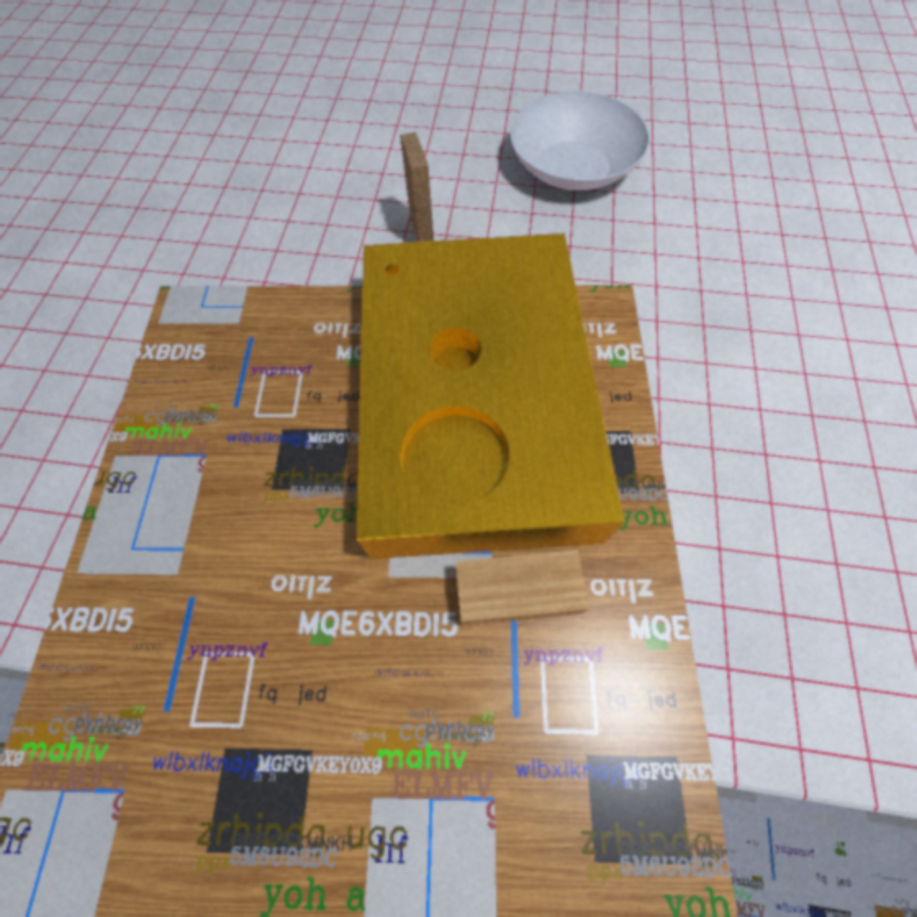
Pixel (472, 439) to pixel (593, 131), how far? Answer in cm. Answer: 30
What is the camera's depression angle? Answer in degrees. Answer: 66
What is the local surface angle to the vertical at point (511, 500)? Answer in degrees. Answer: 90
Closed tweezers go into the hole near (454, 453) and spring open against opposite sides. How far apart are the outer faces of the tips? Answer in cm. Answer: 5
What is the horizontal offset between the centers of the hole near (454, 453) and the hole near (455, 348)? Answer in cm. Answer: 6
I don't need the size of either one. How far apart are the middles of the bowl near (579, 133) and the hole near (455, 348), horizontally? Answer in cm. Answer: 22
